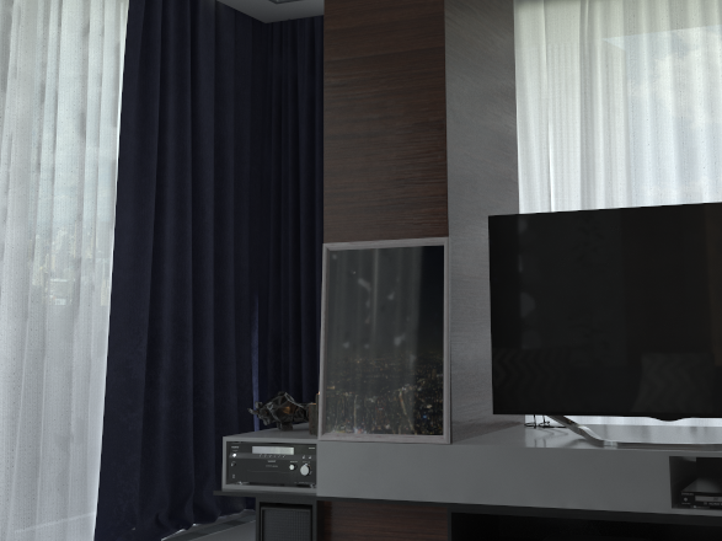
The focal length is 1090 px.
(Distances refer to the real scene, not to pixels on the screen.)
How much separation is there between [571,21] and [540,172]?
0.77 meters

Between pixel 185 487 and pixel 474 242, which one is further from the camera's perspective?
pixel 185 487

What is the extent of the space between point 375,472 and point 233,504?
6.27 ft

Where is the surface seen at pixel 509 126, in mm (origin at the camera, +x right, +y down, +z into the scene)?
(619, -600, 4465)

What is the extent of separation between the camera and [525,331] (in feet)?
12.6

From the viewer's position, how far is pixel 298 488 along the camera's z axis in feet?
13.3

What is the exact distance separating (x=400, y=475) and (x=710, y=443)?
1.04 meters

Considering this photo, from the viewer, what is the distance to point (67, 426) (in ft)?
14.8

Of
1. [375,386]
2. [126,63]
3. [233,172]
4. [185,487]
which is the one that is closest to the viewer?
[375,386]

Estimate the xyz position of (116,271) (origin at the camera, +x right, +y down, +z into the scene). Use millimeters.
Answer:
(-1054, -4, 4808)

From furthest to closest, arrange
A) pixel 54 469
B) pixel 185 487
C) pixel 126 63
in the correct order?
pixel 185 487
pixel 126 63
pixel 54 469

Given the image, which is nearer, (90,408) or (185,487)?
(90,408)

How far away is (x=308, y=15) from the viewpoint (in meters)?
5.71

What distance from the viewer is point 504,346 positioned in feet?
12.7

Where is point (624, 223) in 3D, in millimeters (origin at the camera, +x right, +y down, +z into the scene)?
(902, -160, 3683)

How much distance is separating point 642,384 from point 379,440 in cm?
92

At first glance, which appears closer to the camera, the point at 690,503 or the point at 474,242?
the point at 690,503

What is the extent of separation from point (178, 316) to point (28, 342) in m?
0.90

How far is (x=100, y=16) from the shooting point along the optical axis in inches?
186

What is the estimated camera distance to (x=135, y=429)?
488 centimetres

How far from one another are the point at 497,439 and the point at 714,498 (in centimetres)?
80

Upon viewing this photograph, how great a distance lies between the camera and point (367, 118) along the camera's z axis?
398 centimetres

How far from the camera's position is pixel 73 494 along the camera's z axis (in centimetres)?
462
